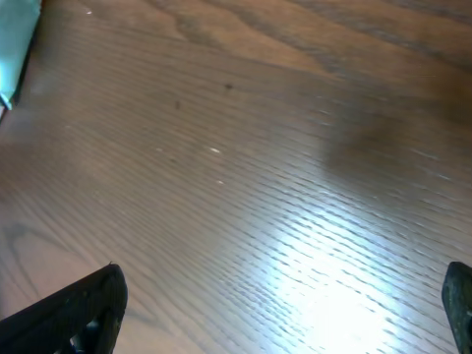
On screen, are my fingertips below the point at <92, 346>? no
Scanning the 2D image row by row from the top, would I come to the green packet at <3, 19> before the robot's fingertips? yes
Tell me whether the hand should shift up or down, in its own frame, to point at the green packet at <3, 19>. up
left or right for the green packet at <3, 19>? left
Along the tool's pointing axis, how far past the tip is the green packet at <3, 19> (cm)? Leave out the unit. 19.2
